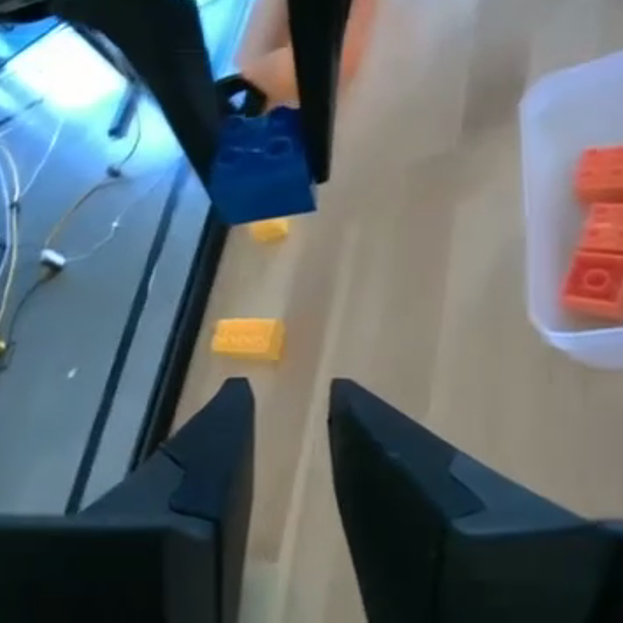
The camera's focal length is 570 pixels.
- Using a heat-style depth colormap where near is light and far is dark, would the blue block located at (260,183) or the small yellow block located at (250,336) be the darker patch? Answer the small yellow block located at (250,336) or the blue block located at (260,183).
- The small yellow block
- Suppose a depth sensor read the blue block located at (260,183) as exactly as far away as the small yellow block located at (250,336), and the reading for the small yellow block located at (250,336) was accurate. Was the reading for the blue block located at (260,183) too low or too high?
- Too high
